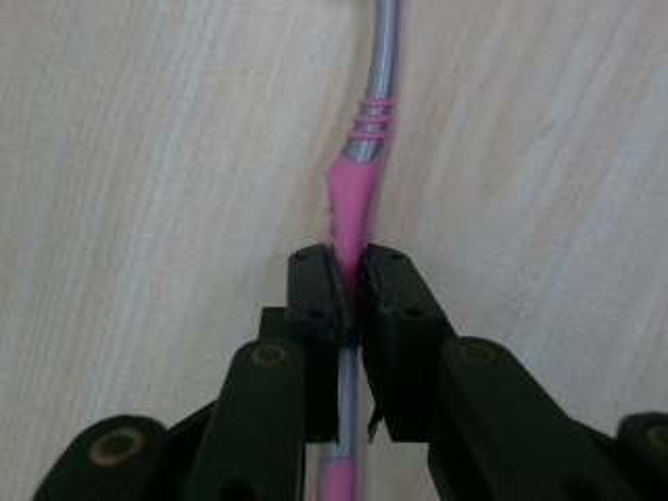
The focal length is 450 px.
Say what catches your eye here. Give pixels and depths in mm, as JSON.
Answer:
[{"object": "toothbrush", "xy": [358, 182], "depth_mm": 102}]

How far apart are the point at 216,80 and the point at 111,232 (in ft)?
0.147

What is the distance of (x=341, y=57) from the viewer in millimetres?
104

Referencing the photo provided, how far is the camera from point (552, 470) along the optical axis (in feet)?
0.162

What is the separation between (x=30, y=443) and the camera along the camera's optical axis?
115mm

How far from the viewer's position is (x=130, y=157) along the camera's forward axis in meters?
0.105

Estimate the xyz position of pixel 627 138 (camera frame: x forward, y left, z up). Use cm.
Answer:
(10.9, -6.8, 2.6)

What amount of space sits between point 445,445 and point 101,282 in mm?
88

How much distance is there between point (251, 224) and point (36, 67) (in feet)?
0.206

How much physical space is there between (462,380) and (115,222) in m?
0.087

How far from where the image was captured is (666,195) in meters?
0.111

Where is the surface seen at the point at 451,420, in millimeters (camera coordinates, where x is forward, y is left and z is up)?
(68, -17, -25)

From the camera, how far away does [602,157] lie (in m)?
0.109

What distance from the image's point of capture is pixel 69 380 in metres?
0.113

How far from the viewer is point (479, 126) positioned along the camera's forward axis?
107 mm
